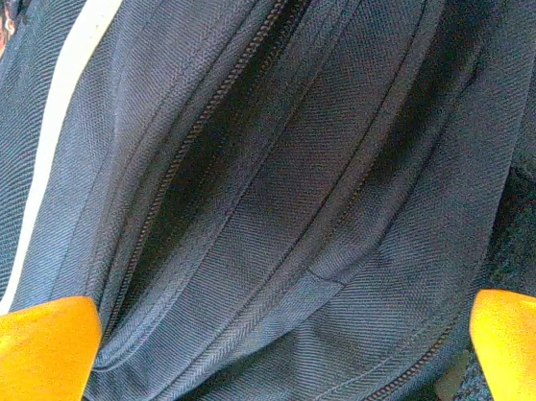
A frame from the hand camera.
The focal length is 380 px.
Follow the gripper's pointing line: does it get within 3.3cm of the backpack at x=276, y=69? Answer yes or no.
no
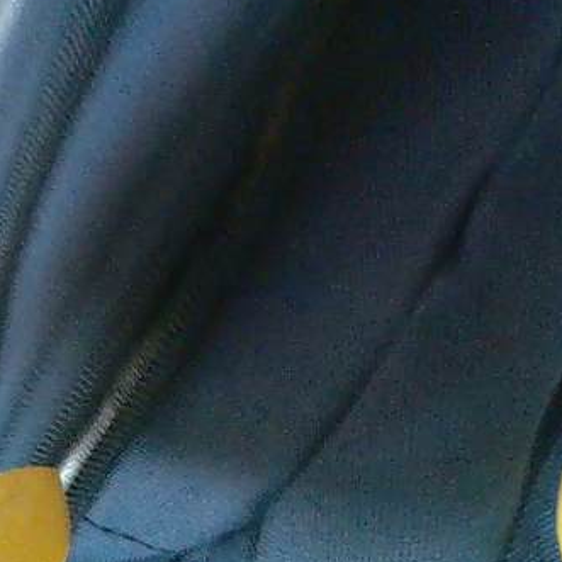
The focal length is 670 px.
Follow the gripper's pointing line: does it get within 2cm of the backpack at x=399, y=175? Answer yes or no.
no
